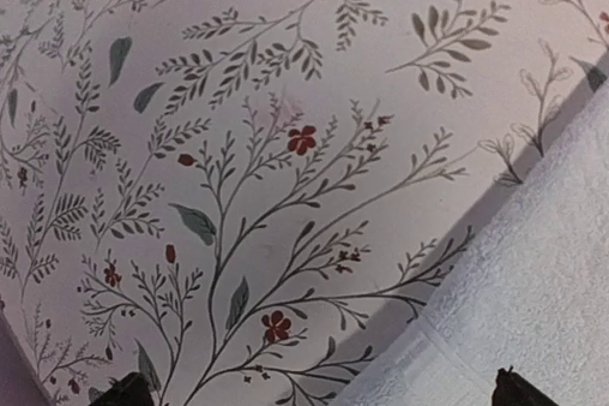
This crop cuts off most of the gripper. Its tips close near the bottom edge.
The camera is separated from the towel at (x=579, y=290) by 0.156 meters.
The lateral offset of the towel at (x=579, y=290) from the gripper fingertips is 0.116 meters right.
